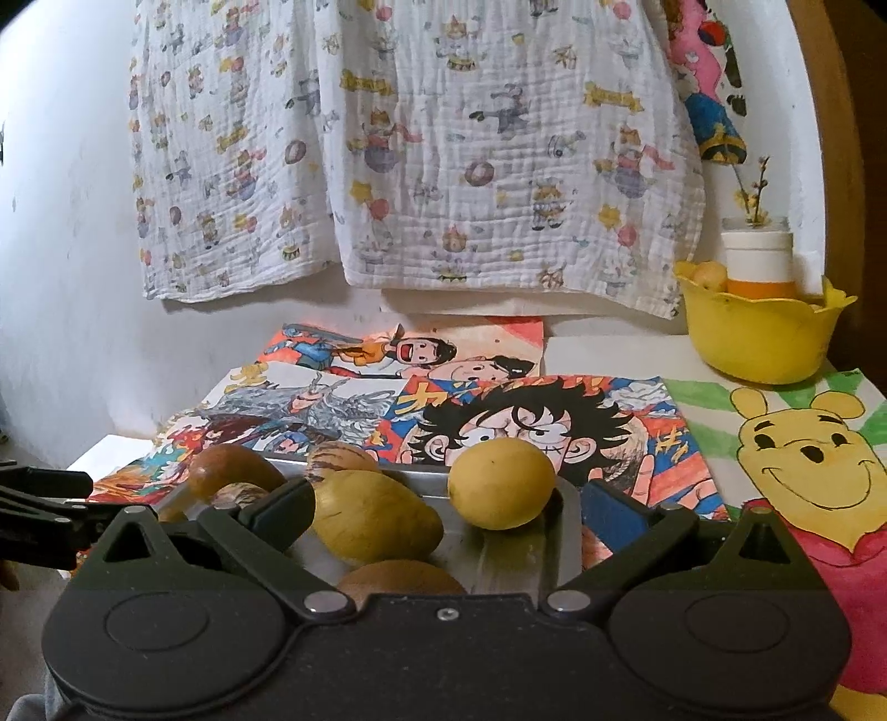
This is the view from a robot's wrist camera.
Would a coin placed midway between the brown fruit at (217, 466) and the yellow fruit at (500, 484) be on the left of the yellow fruit at (500, 484) in the photo?
Yes

Would a robot that believes the yellow fruit at (500, 484) is further left than the brown fruit at (217, 466) in this view be mistaken?
Yes

